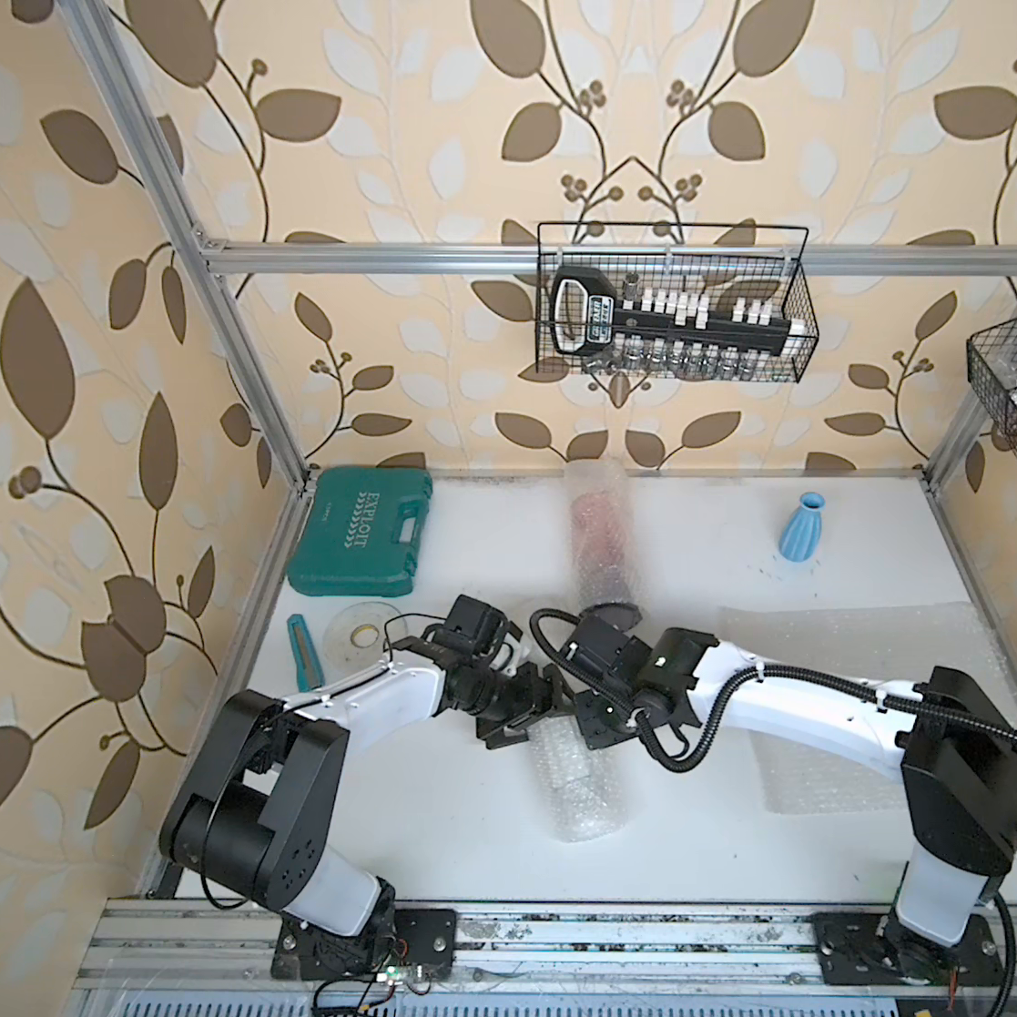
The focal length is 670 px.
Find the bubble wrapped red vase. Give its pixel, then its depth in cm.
(601, 501), 105.9 cm
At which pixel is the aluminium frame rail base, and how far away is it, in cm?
(535, 998), 72.6 cm
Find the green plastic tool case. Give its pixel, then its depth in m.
(361, 531), 1.083 m
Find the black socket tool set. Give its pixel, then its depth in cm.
(663, 330), 84.6 cm
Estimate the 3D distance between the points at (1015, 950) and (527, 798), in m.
0.56
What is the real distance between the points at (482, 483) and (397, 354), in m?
0.27
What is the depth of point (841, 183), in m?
0.87
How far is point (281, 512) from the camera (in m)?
1.24
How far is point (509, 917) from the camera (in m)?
0.79
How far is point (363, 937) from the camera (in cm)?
64.3
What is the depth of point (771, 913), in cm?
78.5
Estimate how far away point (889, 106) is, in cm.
80.0
